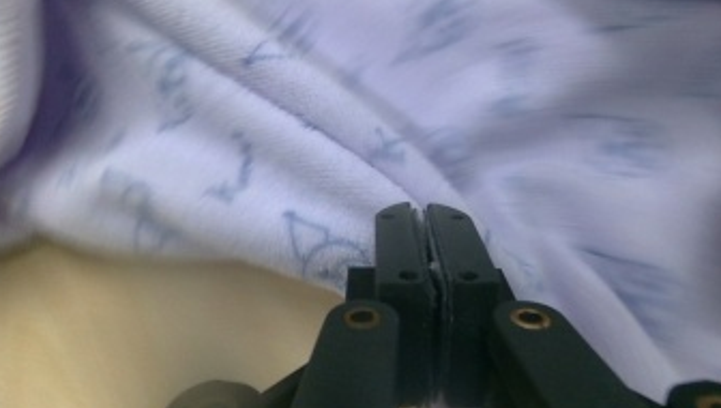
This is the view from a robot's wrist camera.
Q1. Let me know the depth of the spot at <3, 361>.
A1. Roughly 15.1 cm.

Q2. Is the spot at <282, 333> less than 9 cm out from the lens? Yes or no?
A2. No.

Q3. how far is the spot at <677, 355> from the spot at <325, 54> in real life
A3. Roughly 14.8 cm.

